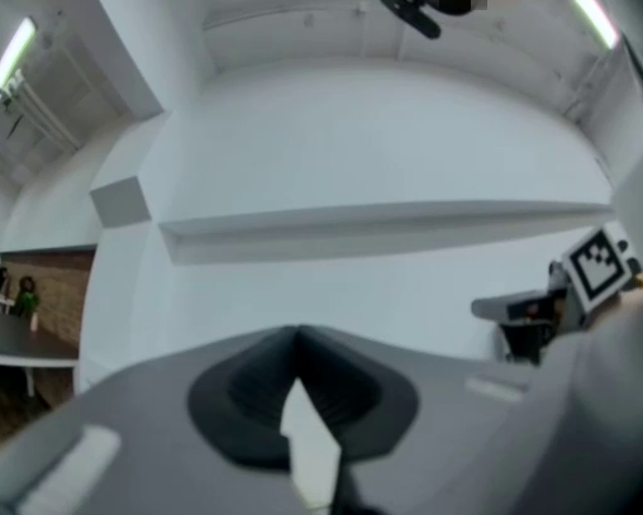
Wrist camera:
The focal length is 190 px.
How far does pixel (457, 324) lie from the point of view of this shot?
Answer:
0.712 metres
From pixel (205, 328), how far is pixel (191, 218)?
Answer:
0.460 metres
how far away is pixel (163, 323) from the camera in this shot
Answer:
0.654 metres
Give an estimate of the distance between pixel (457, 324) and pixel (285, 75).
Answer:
1.828 metres
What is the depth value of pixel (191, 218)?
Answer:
0.648 metres
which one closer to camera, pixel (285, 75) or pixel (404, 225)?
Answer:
pixel (404, 225)
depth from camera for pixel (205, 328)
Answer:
0.683 metres
